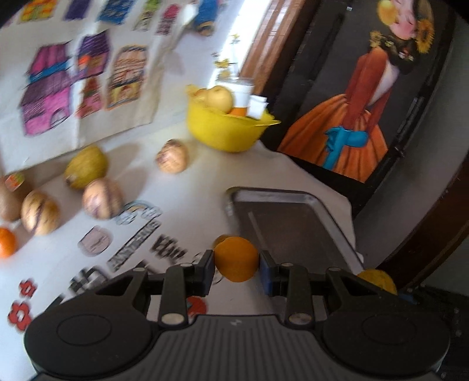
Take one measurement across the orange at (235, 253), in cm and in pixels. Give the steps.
Actual size ≈ 3.3 cm
Edge pixels: (234, 282), (237, 236)
Size in the image = √((237 - 234)² + (282 - 236)²) = 46 px
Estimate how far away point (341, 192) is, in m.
1.087
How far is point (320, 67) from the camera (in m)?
0.638
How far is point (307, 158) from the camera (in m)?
0.906
